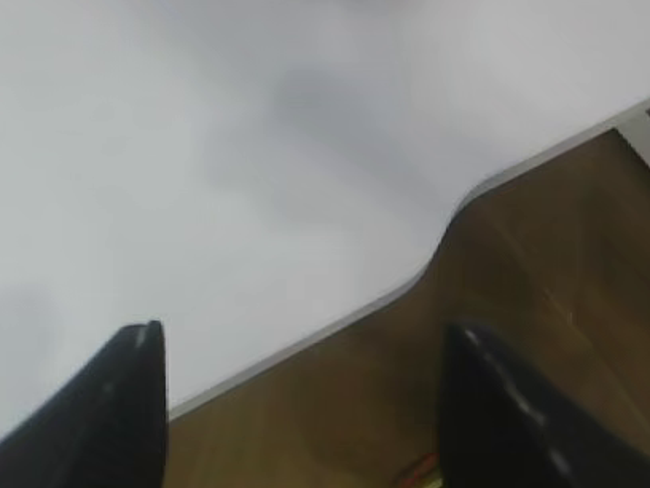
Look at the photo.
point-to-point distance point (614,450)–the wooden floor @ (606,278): 1.165 metres
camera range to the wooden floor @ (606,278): 1.188 metres
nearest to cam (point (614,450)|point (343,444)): Point (614,450)
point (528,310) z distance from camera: 1.159 metres
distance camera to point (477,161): 0.348 metres
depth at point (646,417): 1.110 metres
